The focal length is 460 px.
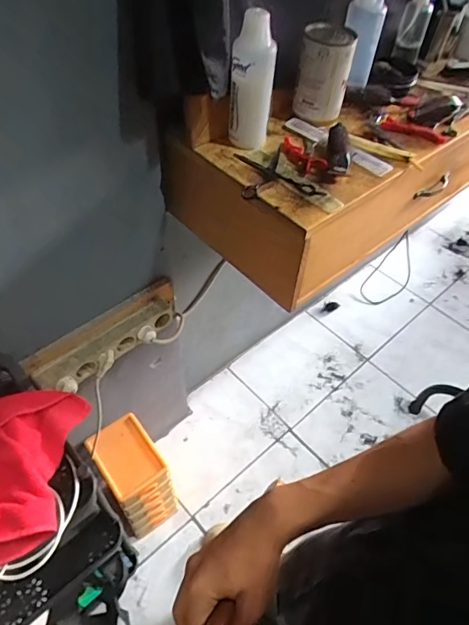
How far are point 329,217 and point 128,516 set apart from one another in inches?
33.70

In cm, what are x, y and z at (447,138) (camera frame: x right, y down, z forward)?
(36.4, -29.7, 78.2)

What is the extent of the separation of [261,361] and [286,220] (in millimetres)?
944

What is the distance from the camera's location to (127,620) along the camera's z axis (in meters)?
1.035

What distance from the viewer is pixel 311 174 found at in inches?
27.93

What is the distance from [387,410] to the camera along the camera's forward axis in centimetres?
144.4

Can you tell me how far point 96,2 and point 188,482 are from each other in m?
1.131

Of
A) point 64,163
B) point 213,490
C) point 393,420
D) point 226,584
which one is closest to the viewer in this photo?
point 226,584

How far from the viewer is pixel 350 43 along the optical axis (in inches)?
27.11

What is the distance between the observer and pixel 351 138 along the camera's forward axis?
749mm

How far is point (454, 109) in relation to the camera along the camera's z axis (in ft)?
2.753

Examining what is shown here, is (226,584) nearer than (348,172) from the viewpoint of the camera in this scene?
Yes

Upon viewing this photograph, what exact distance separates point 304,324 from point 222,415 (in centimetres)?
43.8

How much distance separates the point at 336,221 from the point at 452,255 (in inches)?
55.68

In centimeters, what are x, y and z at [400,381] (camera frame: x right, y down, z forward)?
(54.8, 22.8, 151.4)

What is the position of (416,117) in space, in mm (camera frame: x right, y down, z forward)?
(314, -337, 789)

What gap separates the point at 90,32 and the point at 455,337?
4.980ft

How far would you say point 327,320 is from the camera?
1649 millimetres

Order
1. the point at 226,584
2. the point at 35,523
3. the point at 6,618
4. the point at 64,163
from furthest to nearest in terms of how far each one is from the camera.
the point at 6,618, the point at 64,163, the point at 35,523, the point at 226,584

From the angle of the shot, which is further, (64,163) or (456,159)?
(456,159)

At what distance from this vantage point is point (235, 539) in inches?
15.13

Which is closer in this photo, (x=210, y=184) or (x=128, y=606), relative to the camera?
(x=210, y=184)

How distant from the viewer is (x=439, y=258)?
73.05 inches
